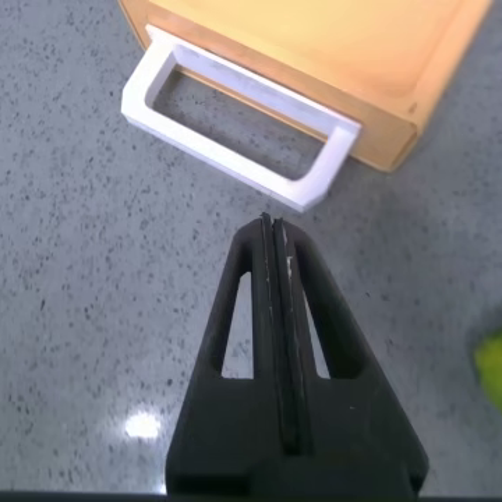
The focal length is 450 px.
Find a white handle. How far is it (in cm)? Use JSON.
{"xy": [172, 50], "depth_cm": 29.2}
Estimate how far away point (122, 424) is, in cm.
29.9
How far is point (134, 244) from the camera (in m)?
0.318
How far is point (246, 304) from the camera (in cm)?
30.3
